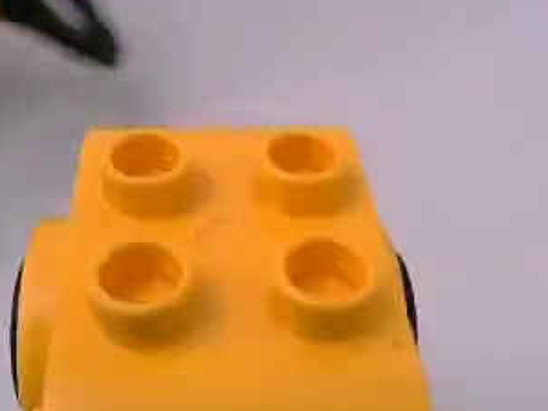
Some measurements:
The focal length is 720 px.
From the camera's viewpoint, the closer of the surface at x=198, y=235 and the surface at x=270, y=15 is the surface at x=198, y=235.
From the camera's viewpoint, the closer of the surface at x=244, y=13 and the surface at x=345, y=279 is the surface at x=345, y=279.
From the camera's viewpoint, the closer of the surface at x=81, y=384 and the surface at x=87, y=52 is the surface at x=81, y=384.
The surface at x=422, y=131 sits 27 centimetres from the camera.
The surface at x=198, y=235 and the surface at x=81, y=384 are 2 centimetres apart.
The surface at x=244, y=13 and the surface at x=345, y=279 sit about 32 centimetres from each other.
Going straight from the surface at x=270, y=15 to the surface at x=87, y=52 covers 10 centimetres.
